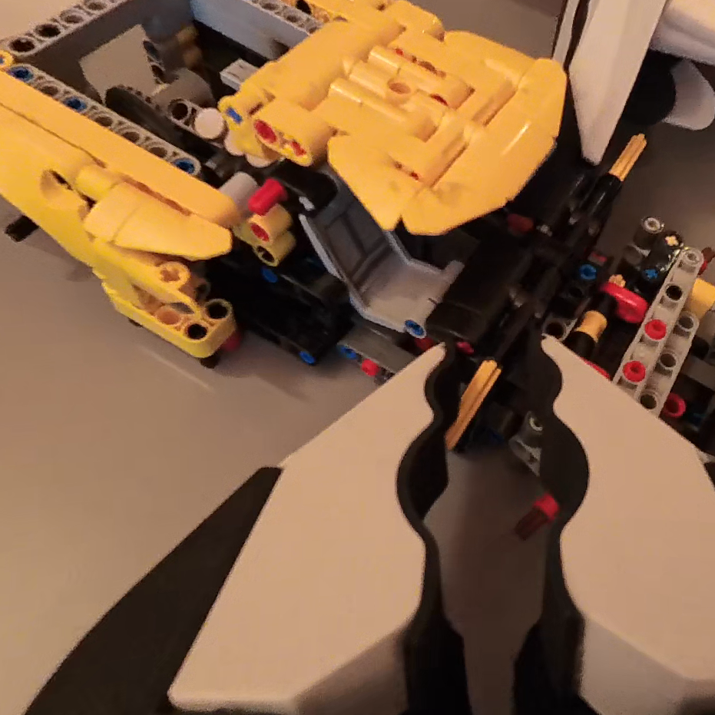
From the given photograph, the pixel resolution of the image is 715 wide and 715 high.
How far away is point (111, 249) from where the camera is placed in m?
0.166

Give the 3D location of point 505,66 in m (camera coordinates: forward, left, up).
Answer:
(0.155, -0.039, 0.072)

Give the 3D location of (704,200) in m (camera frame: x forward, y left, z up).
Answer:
(0.220, -0.136, 0.061)

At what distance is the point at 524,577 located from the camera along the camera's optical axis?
153 millimetres

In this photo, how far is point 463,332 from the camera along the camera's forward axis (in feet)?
0.469

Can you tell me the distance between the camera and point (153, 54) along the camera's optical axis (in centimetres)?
21.6

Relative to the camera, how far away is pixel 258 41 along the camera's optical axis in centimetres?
20.6

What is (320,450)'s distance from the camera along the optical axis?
0.101m

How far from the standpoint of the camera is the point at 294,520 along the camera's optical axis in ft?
0.288

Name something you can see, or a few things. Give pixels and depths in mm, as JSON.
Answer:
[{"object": "lego model", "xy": [259, 143], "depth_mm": 153}]

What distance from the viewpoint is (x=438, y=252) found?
170 millimetres
